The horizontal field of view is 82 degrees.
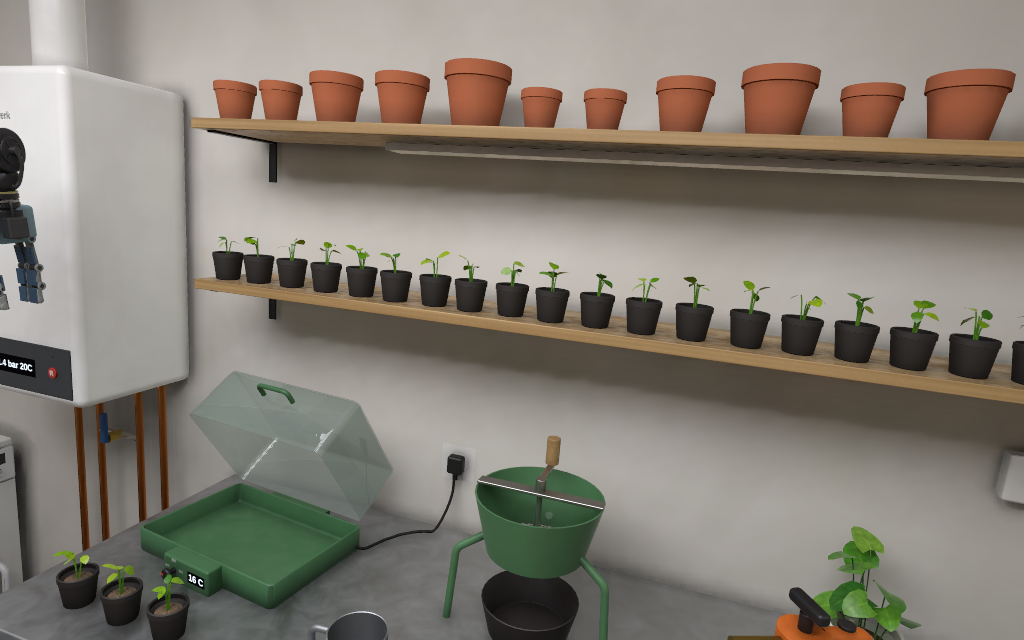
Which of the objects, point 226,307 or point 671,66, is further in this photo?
point 226,307

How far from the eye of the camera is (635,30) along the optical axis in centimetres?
107.1

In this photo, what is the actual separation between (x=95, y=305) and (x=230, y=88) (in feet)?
1.796

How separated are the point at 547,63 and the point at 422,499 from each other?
96.8cm

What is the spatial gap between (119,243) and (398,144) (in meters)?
0.693

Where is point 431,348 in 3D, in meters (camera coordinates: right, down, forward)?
(-0.176, 0.062, 1.297)

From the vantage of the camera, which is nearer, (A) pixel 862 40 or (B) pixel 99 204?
(A) pixel 862 40

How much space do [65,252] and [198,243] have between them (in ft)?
0.963

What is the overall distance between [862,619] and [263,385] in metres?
1.156

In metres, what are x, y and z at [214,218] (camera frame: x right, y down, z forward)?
(-0.719, -0.245, 1.435)

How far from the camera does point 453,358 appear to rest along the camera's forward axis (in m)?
1.283

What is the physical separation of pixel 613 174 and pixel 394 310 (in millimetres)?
482

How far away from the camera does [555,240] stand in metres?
1.174

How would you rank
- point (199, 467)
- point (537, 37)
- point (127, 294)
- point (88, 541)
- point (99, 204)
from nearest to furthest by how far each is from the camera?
point (537, 37)
point (99, 204)
point (127, 294)
point (199, 467)
point (88, 541)

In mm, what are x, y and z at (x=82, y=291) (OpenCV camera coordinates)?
(-891, -59, 1231)

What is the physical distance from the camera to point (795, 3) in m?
0.986

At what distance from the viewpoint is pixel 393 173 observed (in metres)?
1.266

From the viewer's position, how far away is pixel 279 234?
138.1 cm

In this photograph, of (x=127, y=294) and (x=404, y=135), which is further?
(x=127, y=294)

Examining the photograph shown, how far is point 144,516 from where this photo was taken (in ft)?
5.209

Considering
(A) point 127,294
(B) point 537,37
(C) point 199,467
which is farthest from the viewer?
(C) point 199,467

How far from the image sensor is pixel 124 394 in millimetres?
1355

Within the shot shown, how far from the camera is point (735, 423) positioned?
1115mm
